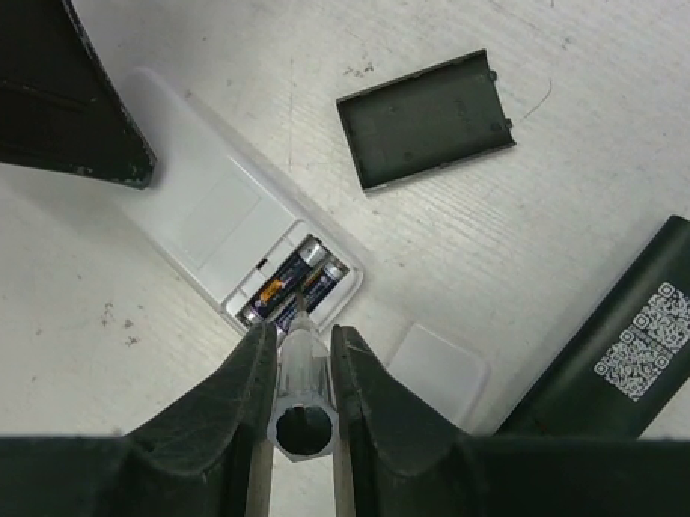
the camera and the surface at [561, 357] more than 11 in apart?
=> Nope.
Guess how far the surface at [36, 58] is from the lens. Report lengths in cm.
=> Somewhere near 18.5 cm.
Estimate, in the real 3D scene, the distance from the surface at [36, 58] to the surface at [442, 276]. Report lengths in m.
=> approx 0.164 m
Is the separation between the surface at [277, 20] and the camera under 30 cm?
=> Yep.
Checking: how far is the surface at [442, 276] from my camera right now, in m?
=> Roughly 0.238 m from the viewpoint.
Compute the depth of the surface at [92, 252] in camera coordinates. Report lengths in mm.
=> About 259 mm.
